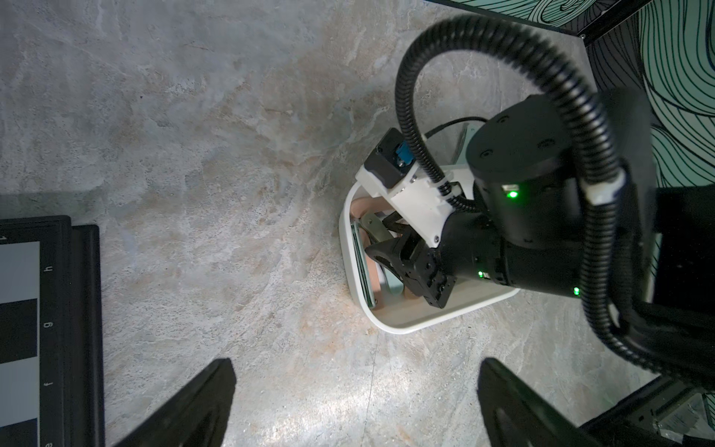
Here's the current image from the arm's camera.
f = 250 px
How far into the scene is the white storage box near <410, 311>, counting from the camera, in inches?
Roughly 11.6 inches.
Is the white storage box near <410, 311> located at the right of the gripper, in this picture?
yep
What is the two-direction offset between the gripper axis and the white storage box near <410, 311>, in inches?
Right: 2.7 inches / down: 5.0 inches.
